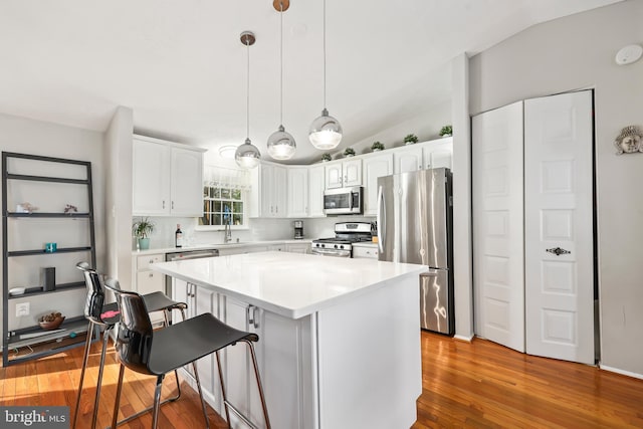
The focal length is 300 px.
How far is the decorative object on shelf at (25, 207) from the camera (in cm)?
298.2
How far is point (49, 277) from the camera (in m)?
2.994
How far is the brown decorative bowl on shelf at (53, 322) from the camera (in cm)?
303.7
